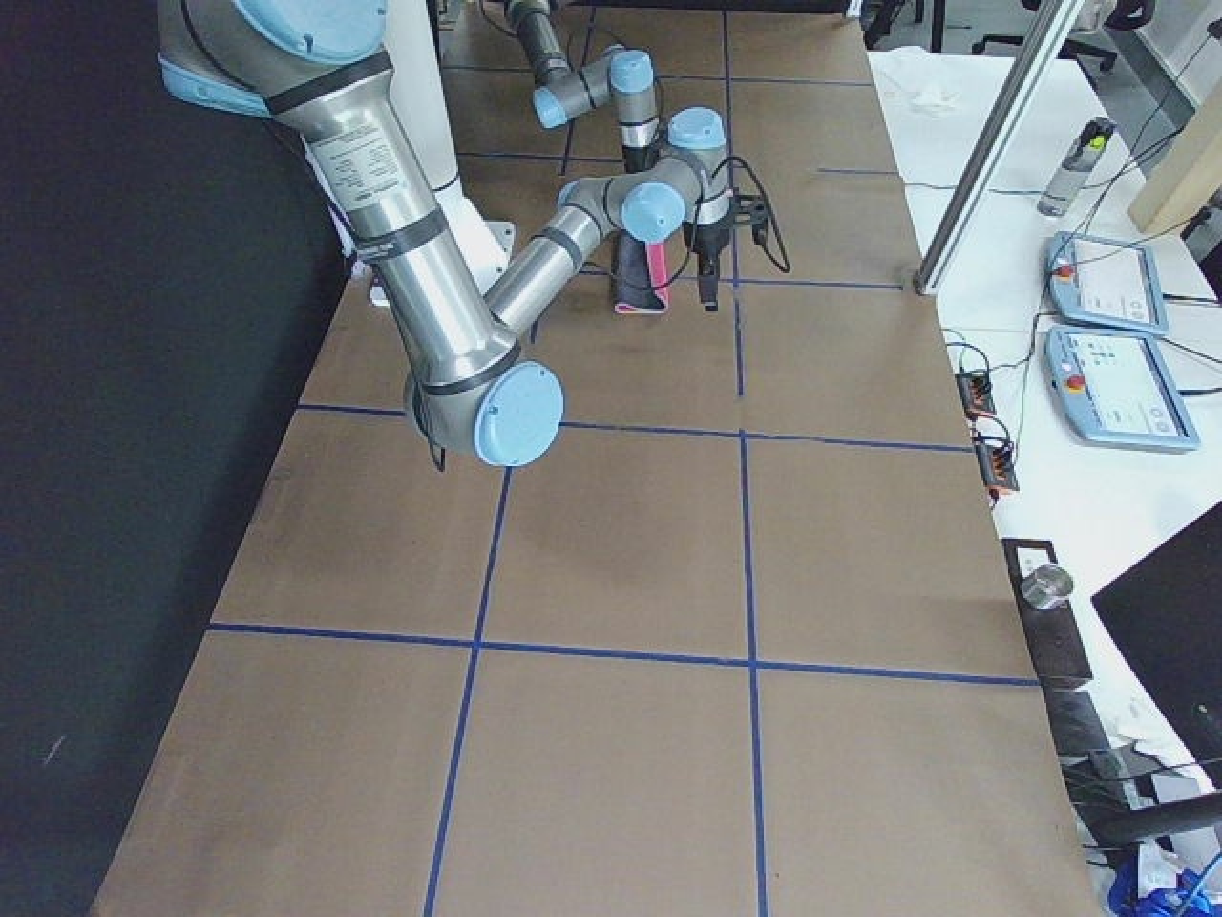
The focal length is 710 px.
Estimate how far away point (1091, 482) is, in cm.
130.4
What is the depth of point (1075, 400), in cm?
137.4
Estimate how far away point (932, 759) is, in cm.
93.3
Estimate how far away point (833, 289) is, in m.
1.454
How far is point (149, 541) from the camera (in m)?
1.030
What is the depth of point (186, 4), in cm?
58.9
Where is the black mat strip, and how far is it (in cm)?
(1060, 656), 105.2 cm
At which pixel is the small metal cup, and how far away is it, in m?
(1041, 587), 1.083 m
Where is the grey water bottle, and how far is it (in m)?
(1085, 151), 1.650 m
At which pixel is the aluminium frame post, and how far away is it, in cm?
(993, 169), 118.4 cm
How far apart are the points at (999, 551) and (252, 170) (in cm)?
138.3
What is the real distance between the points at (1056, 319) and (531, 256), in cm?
122.4
